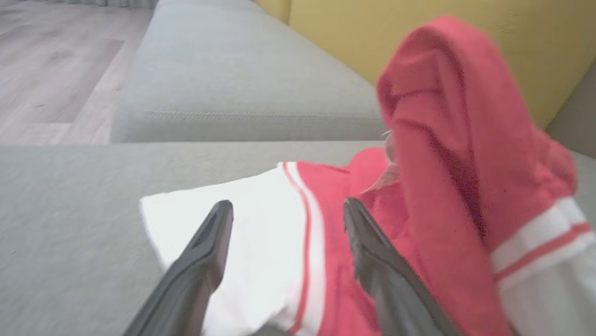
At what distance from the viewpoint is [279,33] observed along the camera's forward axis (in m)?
0.943

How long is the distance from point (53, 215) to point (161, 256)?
8.8cm

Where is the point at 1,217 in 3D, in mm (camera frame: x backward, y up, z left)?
(-170, -33, 198)

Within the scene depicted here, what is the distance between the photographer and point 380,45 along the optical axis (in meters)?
0.738

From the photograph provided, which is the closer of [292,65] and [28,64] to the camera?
[292,65]

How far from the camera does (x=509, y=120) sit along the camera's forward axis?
0.099 m

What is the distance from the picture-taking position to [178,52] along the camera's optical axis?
59.2 cm

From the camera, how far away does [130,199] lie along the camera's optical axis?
20.3 cm

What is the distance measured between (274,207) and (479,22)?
20.51 inches

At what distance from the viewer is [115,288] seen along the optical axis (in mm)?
143

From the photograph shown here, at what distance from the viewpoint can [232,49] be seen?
0.629 m

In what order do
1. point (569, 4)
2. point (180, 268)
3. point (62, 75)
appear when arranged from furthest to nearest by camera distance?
point (62, 75)
point (569, 4)
point (180, 268)

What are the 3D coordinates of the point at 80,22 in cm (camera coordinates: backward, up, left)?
(-209.9, 112.5, 168.0)

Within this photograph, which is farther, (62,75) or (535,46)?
(62,75)

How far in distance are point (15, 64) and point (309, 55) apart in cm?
149.8

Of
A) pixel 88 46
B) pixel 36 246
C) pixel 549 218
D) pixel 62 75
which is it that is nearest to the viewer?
pixel 549 218

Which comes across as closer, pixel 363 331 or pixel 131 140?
pixel 363 331

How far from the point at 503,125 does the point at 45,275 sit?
22.7 centimetres

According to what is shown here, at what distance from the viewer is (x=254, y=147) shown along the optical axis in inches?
12.16

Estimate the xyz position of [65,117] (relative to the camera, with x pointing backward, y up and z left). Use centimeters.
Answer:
(-96.2, 18.1, 83.2)

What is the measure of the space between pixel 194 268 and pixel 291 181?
16.5 centimetres

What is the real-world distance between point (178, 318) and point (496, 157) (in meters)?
0.113

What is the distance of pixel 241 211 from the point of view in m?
0.204
